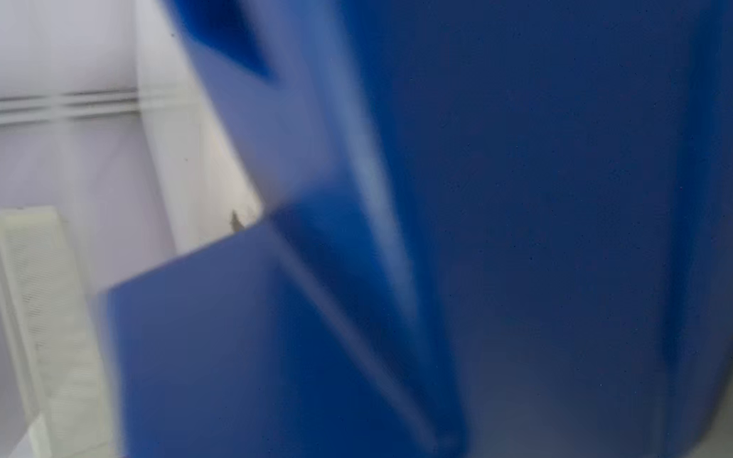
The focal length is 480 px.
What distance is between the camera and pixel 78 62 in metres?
0.685

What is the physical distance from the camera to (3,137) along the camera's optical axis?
29.86 inches

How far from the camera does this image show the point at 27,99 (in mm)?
757

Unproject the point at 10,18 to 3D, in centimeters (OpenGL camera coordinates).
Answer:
(-38.8, 21.8, -56.6)

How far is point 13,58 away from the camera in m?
0.645

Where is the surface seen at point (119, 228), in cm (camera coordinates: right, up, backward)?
(-38.9, 0.1, -80.7)

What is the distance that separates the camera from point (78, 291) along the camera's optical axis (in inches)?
26.67

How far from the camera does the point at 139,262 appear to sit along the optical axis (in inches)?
31.81

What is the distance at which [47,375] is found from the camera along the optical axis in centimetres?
61.9

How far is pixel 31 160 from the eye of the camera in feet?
2.528

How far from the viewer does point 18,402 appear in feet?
2.337

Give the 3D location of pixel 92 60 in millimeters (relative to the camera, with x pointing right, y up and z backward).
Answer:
(-367, 214, -687)
